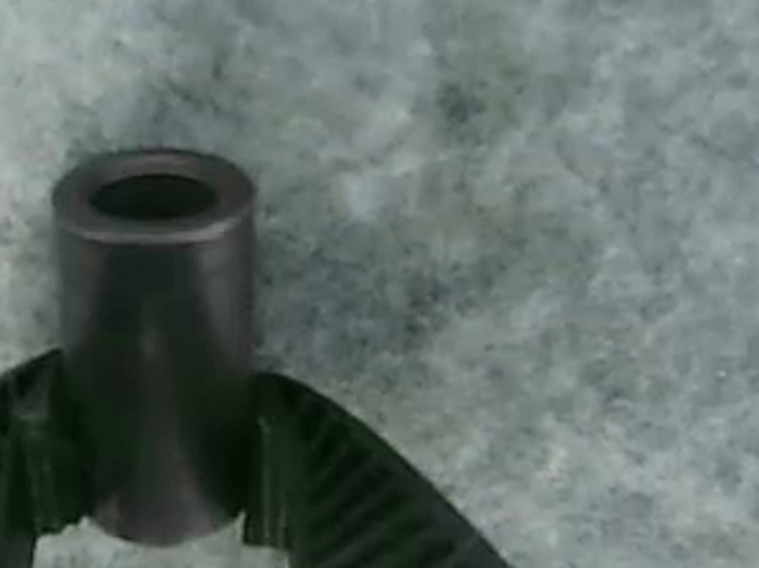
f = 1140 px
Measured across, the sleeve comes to 1.9 centimetres.
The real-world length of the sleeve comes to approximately 3.9 centimetres.
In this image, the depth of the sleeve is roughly 10.3 centimetres.
